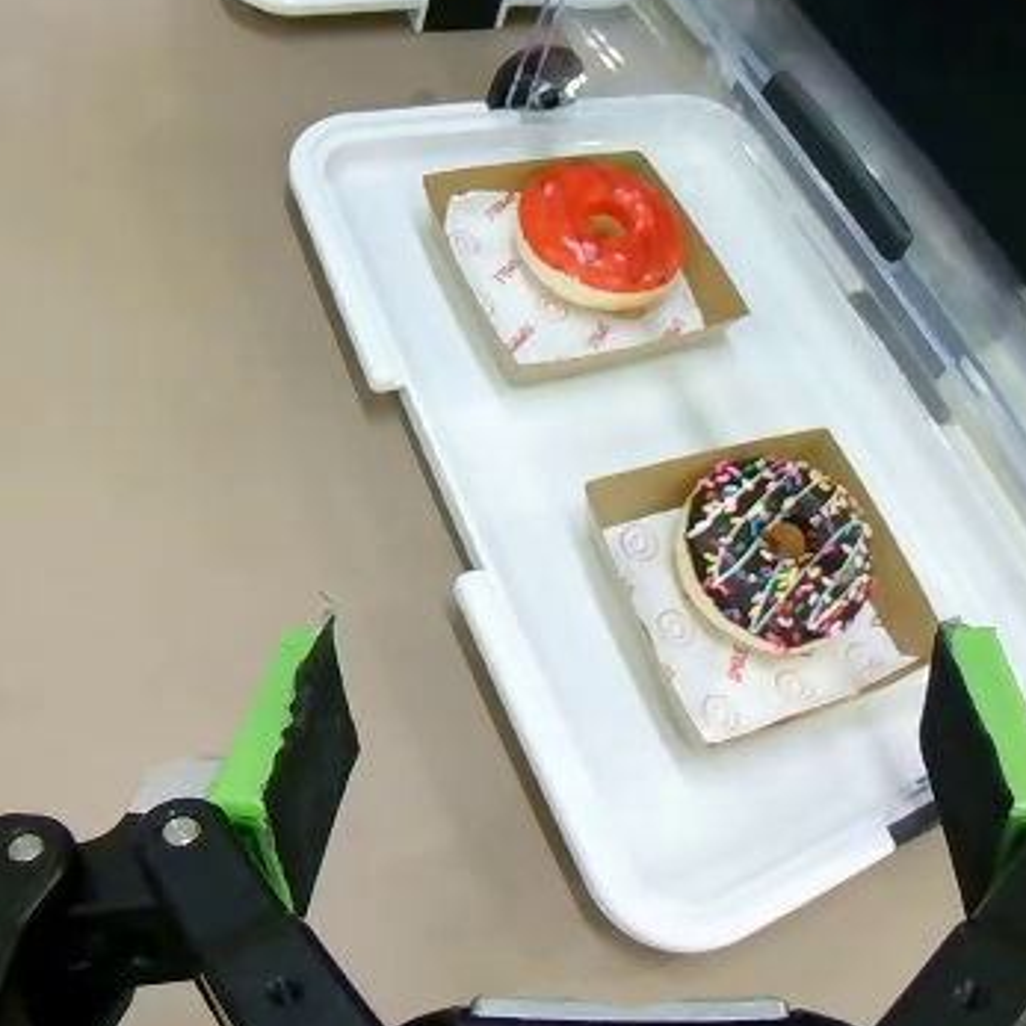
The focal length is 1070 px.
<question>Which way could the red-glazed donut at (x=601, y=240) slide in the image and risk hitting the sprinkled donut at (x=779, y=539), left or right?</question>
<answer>Right</answer>
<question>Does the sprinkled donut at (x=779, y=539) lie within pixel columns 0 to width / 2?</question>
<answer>No</answer>
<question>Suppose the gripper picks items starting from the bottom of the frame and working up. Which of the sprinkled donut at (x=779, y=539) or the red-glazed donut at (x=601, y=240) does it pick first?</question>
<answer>The sprinkled donut</answer>
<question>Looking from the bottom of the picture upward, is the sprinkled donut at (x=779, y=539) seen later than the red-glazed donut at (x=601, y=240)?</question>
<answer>No</answer>
